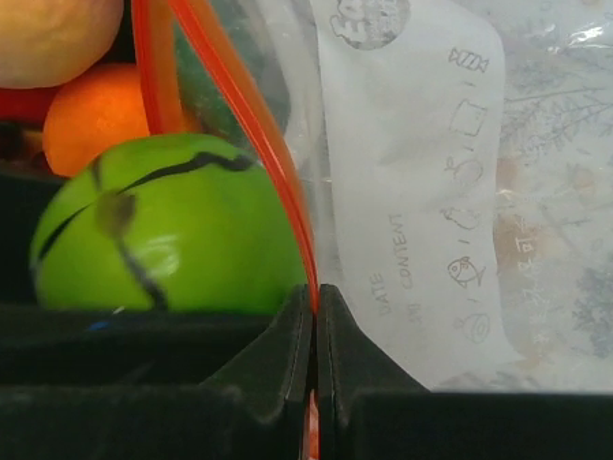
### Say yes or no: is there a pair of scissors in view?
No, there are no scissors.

### How far back from the lens is the zip-top bag at 594,101?
11.2 inches.

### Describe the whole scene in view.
A clear plastic bag with an orange-red edge and a white panel printed with small food drawings fills the right side of the view. On the left are rounded, colourful items, including a bright green one with dark markings and an orange one, next to something black. Dark gripper fingers reach in from the bottom.

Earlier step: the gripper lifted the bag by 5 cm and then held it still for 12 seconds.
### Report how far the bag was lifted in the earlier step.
The bag was lifted by 5 cm.

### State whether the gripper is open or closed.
The gripper looks closed, with its fingertips together at the orange-red edge of the bag.

